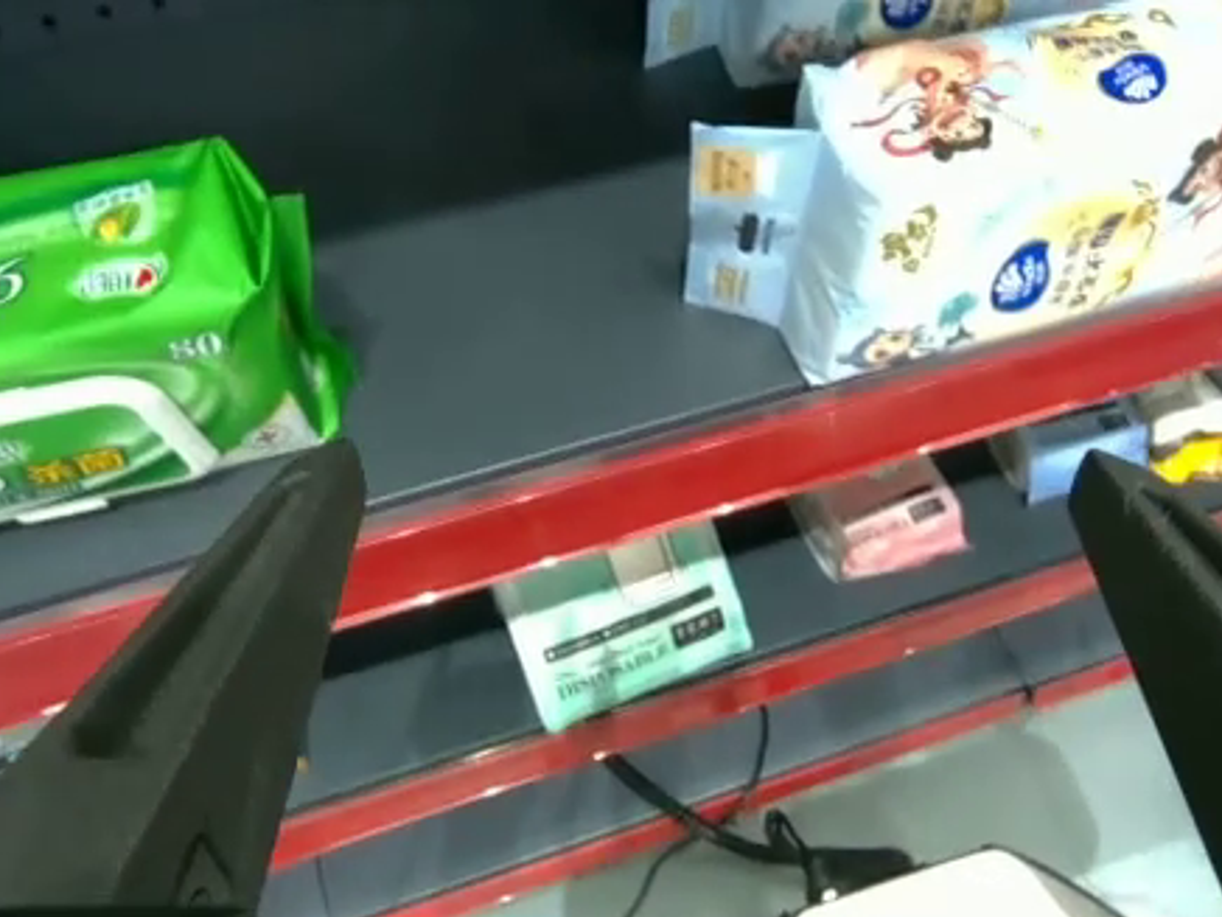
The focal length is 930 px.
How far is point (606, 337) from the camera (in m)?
0.390
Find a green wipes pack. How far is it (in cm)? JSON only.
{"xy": [12, 351], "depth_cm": 26.0}
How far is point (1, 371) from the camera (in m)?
0.262
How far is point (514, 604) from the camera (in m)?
0.702
